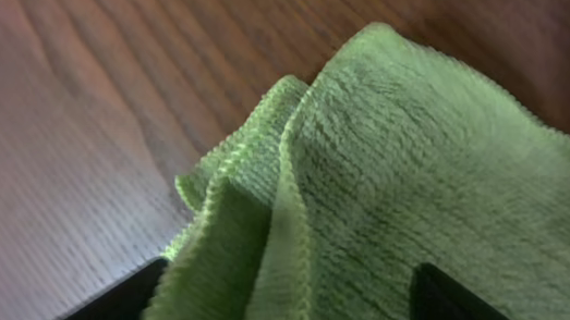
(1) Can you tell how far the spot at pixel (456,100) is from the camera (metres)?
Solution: 0.11 metres
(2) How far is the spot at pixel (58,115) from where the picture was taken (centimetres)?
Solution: 16 centimetres
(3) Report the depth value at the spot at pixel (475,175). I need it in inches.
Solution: 5 inches
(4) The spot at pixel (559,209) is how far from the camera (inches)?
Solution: 5 inches
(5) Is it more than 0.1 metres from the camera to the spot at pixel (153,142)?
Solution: yep
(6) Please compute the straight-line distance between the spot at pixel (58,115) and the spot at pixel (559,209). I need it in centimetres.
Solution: 21 centimetres
